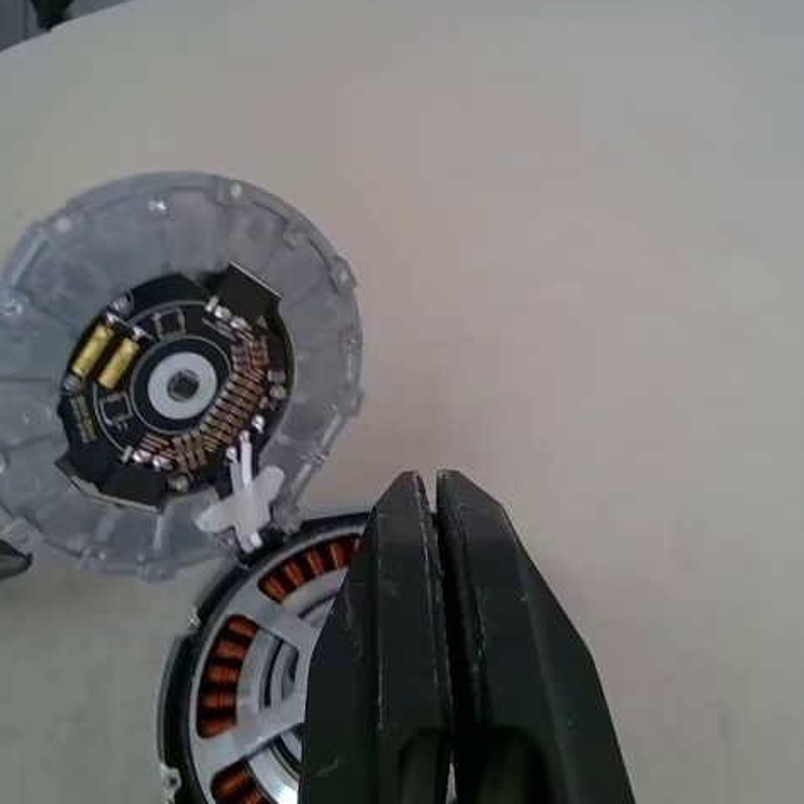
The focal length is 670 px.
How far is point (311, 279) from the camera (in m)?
0.149
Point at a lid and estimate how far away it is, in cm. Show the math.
Pixel: (151, 392)
Endpoints: (61, 550), (262, 190)
Size in pixels = √((262 − 61)² + (550 − 190)²) = 412 px
True size ≈ 8.4 cm
Depth = focal length × true size ÷ size in pixels = 670 × 8.4 ÷ 412 = 13.7 cm
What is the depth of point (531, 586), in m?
0.073
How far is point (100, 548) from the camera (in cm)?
14.0
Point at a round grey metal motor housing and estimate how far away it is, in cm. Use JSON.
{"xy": [133, 231], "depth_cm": 12.6}
